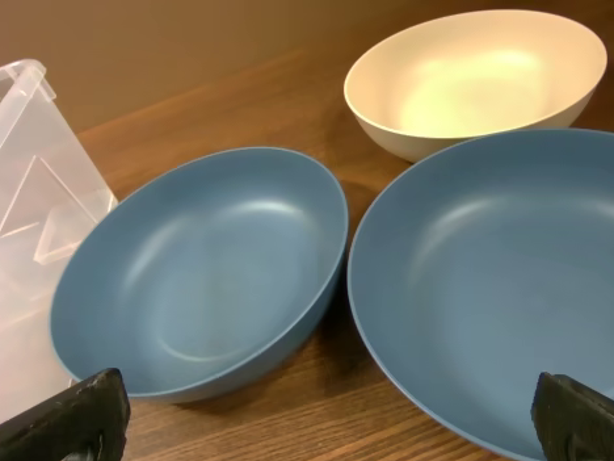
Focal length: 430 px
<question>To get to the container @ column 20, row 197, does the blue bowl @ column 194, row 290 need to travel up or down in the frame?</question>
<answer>up</answer>
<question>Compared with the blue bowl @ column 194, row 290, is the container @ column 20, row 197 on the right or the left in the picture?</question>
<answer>left</answer>
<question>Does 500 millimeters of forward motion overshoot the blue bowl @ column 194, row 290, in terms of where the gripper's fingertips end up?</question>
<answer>yep</answer>
